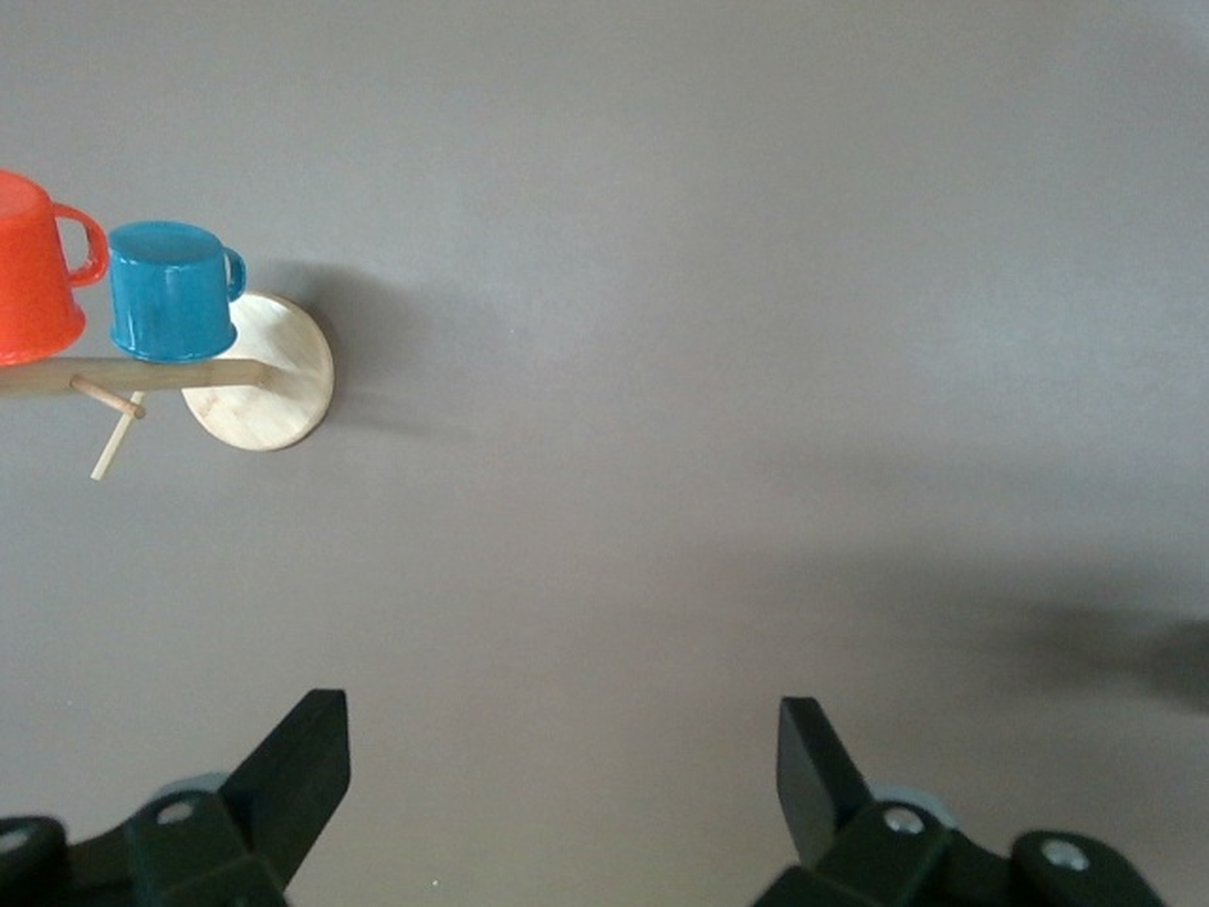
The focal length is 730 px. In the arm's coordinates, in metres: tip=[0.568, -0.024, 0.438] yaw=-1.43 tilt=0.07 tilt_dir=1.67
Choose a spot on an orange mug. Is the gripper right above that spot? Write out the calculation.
Orange mug: pixel (40, 312)
Spot straight below the gripper: (636, 490)
Offset right in the image ≈ -0.273 m
Offset up in the image ≈ 0.121 m
Image right, in the arm's axes = (cos(yaw), sin(yaw)) = (cos(-1.43), sin(-1.43)) = (0.140, -0.990)
Image up, in the arm's axes = (-sin(yaw), cos(yaw)) = (0.990, 0.140)
Move = offset right × image right + offset up × image up = -0.273 × (0.140, -0.990) + 0.121 × (0.990, 0.140) = (0.082, 0.287) m
Goal = tip + move = (0.568, -0.024) + (0.082, 0.287) = (0.650, 0.263) m
Length of the move = √(0.082² + 0.287²) = 0.298 m
Lined up (within 0.02 m)? 0.298 ≥ 0.02, so no
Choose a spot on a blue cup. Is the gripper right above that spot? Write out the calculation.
Blue cup: pixel (178, 282)
Spot straight below the gripper: (636, 490)
Offset right in the image ≈ -0.277 m
Offset up in the image ≈ 0.153 m
Image right, in the arm's axes = (cos(yaw), sin(yaw)) = (cos(-1.43), sin(-1.43)) = (0.140, -0.990)
Image up, in the arm's axes = (-sin(yaw), cos(yaw)) = (0.990, 0.140)
Move = offset right × image right + offset up × image up = -0.277 × (0.140, -0.990) + 0.153 × (0.990, 0.140) = (0.113, 0.296) m
Goal = tip + move = (0.568, -0.024) + (0.113, 0.296) = (0.681, 0.272) m
Length of the move = √(0.113² + 0.296²) = 0.317 m
Lined up (within 0.02 m)? 0.317 ≥ 0.02, so no
